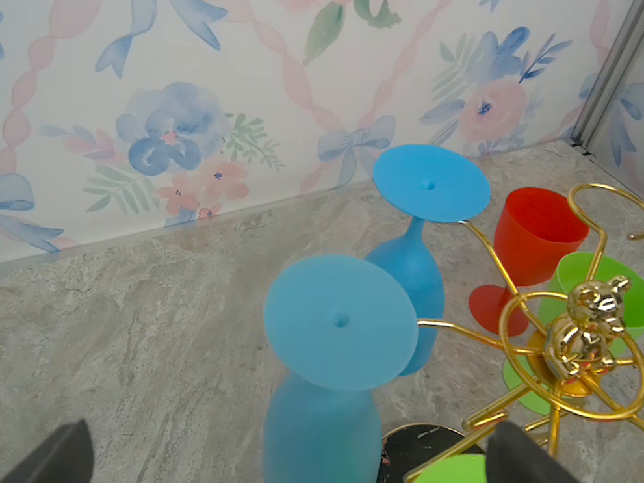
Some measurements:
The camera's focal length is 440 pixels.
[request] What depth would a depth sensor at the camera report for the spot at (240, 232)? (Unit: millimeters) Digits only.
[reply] 666
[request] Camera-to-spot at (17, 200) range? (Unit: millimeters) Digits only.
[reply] 572
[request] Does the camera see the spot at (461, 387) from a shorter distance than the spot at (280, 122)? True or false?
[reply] true
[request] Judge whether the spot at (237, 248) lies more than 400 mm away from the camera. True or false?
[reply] true
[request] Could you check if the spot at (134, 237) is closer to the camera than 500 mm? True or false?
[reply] false
